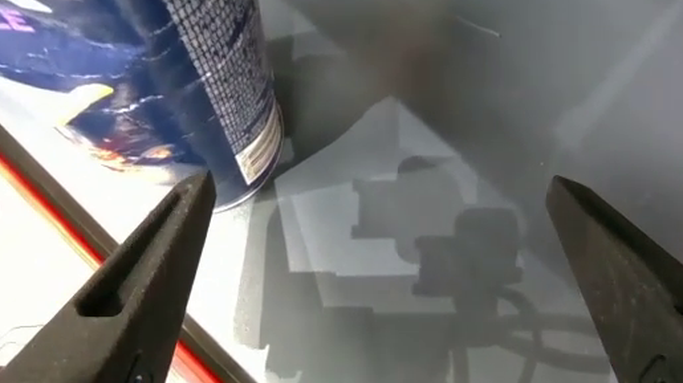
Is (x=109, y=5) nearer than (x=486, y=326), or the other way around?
(x=109, y=5)

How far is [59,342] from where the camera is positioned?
0.229 feet

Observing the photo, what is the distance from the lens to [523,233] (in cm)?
19.8

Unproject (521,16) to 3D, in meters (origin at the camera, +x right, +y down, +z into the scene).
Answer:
(0.098, -0.095, 0.233)

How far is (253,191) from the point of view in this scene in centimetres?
18.2

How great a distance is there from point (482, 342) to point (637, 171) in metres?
0.12

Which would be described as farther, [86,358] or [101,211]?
[101,211]

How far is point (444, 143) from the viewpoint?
0.21m

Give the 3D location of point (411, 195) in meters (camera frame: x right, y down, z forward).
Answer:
(0.032, 0.002, 0.197)

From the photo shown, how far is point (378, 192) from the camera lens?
0.641 ft

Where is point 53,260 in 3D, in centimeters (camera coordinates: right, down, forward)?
(-11.4, 2.7, 17.4)

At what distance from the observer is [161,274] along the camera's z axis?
0.09 m

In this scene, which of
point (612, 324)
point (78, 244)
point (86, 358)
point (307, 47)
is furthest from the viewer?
point (307, 47)

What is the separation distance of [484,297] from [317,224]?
80 mm

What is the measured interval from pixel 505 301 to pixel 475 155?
6.9cm

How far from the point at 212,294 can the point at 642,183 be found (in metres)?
0.21

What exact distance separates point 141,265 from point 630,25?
27.7 cm

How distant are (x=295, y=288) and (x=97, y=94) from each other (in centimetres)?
11.1

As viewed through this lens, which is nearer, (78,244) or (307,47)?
(78,244)

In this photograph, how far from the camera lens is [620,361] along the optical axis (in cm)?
8.9

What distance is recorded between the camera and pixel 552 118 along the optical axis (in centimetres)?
21.8

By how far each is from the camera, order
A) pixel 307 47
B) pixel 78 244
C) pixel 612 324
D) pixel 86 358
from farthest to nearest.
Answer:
pixel 307 47 > pixel 78 244 > pixel 612 324 > pixel 86 358

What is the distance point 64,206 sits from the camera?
0.18m
